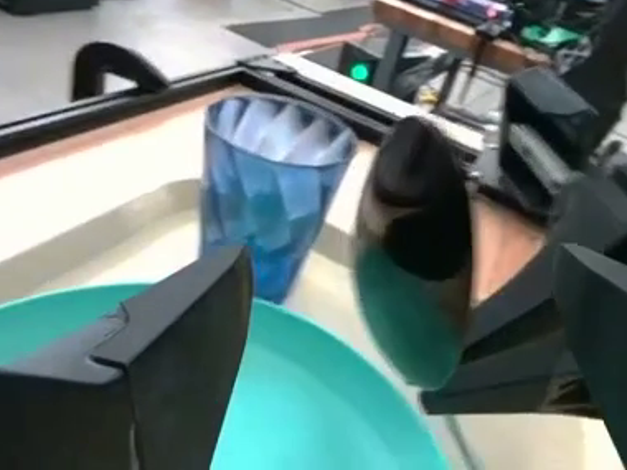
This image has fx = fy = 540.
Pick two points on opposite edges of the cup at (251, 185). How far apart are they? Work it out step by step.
Physical size ≈ 7.3 cm
Edges: (205, 165), (324, 219)
Size in the image = √((324 - 205)² + (219 - 165)²) = 131 px
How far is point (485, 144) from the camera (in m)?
0.662
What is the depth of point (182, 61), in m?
2.860
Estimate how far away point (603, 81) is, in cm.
49.8
